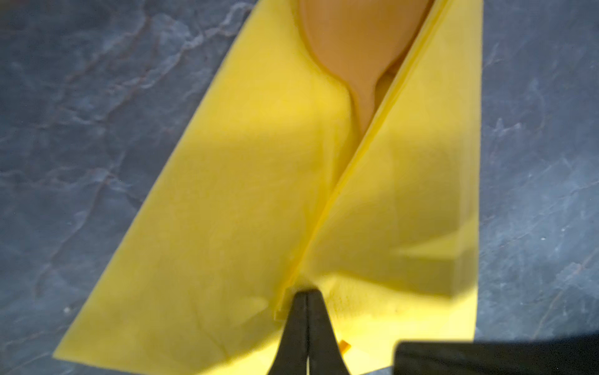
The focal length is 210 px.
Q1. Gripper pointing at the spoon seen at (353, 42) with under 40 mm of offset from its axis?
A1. No

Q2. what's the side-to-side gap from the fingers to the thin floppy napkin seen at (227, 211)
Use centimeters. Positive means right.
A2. -2.7

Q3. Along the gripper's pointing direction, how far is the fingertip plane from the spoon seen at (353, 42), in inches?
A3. 0.9

